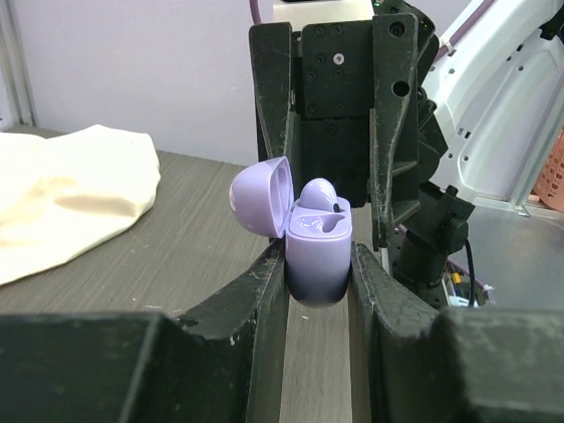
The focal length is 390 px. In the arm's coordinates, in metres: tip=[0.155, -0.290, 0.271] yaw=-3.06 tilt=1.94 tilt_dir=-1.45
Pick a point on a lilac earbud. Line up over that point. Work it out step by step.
Lilac earbud: at (319, 193)
Where the gripper would land: (315, 248)
Offset right in the image ≈ -0.001 m
Offset up in the image ≈ -0.003 m
Image right, in the arm's axes = (cos(yaw), sin(yaw)) = (cos(-3.06), sin(-3.06)) = (-0.997, -0.082)
Image up, in the arm's axes = (-sin(yaw), cos(yaw)) = (0.082, -0.997)
Move = offset right · image right + offset up · image up = -0.001 · (-0.997, -0.082) + (-0.003) · (0.082, -0.997) = (0.001, 0.003) m
Target = tip + move = (0.155, -0.290) + (0.001, 0.003) = (0.156, -0.287) m
Length of the move = √(0.001² + 0.003²) = 0.003 m
Lined up already (within 0.02 m)? 0.003 < 0.02, so yes
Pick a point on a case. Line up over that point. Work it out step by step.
Case: at (319, 257)
Where the gripper would land: (315, 248)
Offset right in the image ≈ -0.001 m
Offset up in the image ≈ -0.032 m
Image right, in the arm's axes = (cos(yaw), sin(yaw)) = (cos(-3.06), sin(-3.06)) = (-0.997, -0.082)
Image up, in the arm's axes = (-sin(yaw), cos(yaw)) = (0.082, -0.997)
Move = offset right · image right + offset up · image up = -0.001 · (-0.997, -0.082) + (-0.032) · (0.082, -0.997) = (-0.002, 0.032) m
Target = tip + move = (0.155, -0.290) + (-0.002, 0.032) = (0.153, -0.258) m
Length of the move = √((-0.002)² + 0.032²) = 0.032 m
Lined up already (within 0.02 m)? 0.032 ≥ 0.02, so no
